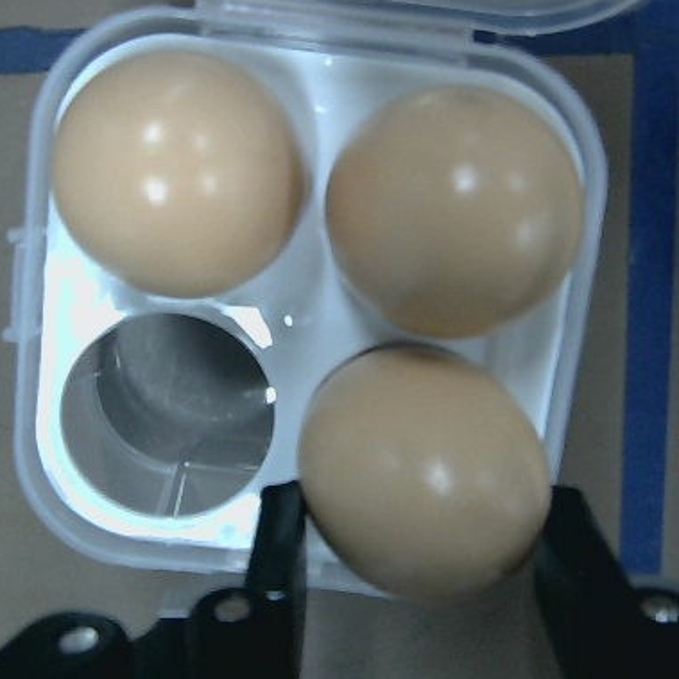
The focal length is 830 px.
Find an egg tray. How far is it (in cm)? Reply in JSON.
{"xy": [332, 70], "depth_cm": 14.6}
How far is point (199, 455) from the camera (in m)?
0.174
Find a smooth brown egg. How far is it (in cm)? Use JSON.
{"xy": [425, 477], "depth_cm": 13.4}
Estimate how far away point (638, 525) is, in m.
0.192
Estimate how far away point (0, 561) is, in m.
0.197
